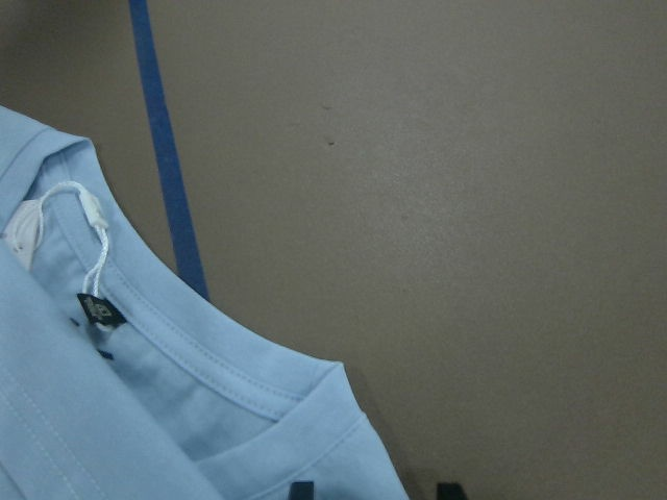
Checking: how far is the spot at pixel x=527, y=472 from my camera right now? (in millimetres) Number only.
158

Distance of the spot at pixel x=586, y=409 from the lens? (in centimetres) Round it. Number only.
16

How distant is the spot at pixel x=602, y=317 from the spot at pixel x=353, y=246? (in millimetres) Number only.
97

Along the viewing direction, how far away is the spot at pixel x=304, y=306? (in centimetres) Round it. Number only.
19

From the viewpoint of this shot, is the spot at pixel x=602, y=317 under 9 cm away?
Nope.

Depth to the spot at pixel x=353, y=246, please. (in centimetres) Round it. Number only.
20

